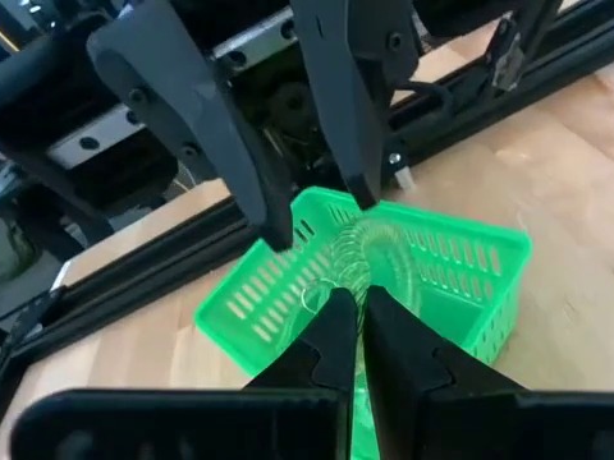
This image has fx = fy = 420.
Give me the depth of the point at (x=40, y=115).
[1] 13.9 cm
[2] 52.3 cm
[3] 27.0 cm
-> 1
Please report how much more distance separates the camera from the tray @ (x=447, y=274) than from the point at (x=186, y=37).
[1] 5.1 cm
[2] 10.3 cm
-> 2
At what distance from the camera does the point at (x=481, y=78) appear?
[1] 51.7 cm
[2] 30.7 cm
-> 2
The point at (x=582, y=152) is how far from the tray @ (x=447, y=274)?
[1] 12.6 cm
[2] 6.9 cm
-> 1
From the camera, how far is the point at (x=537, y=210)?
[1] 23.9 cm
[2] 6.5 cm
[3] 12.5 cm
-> 1
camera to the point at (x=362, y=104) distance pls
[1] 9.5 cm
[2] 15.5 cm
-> 1
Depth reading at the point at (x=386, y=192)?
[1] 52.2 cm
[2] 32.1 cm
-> 2
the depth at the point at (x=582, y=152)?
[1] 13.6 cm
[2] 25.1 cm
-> 2
